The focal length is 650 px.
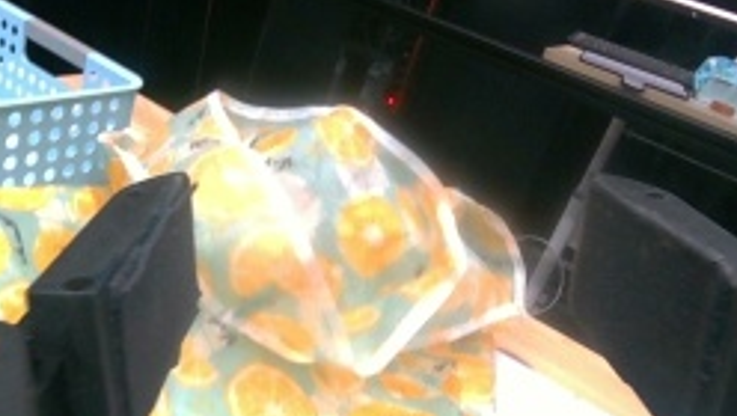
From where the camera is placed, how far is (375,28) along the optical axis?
198.4cm

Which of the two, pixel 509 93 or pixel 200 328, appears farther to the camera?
pixel 509 93

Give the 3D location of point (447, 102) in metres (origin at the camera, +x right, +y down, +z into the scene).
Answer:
(0.243, -0.331, 2.036)

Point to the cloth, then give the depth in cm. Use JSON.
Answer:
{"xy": [316, 274], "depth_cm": 30.5}

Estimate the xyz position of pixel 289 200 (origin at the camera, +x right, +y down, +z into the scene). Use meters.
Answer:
(-0.042, -0.004, 0.338)

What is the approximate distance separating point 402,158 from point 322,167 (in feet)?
0.20

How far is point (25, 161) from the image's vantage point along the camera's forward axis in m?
0.40

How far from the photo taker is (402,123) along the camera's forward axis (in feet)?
7.17

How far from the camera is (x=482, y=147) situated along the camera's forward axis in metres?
1.93

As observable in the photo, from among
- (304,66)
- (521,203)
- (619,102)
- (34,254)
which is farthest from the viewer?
(521,203)

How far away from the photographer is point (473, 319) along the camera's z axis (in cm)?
36.4

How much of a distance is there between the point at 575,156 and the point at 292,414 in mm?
1489

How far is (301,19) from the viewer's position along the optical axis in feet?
5.09

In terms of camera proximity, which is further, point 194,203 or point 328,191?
point 328,191

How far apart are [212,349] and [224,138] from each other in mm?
113

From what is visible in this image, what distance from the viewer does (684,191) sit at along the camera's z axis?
62.38 inches

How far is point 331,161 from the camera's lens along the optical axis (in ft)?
1.18

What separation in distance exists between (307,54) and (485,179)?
663 mm
